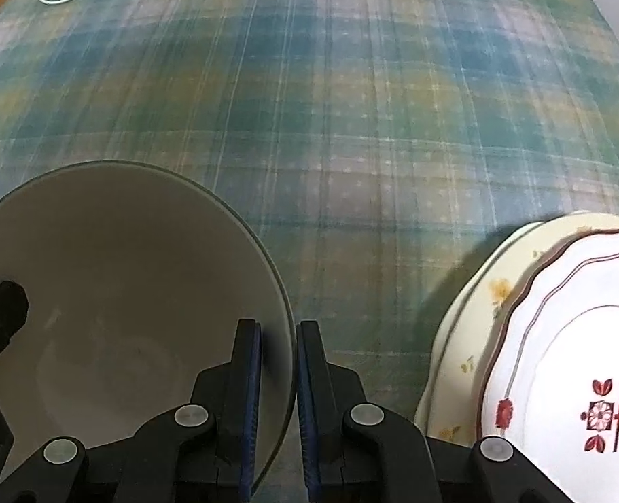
From where this photo was taken, how far away is the point at (110, 339) in inches? 5.9
depth of the point at (188, 276)
Report lengths in inches. 5.5
Where along the depth axis is the point at (242, 66), counting from the camera in inches? 10.7
By how much does the camera's distance to the point at (478, 41) exceed its distance to the point at (488, 442) in inches? 8.5
From the camera's point of view, how much farther is the point at (360, 58) than the point at (435, 250) in inches? 2.2
Judging from the image, how far is the point at (478, 41) from the point at (110, 339) in inches? 12.8
How much is the distance from the point at (188, 276) to the point at (488, 442) in inches? 4.3
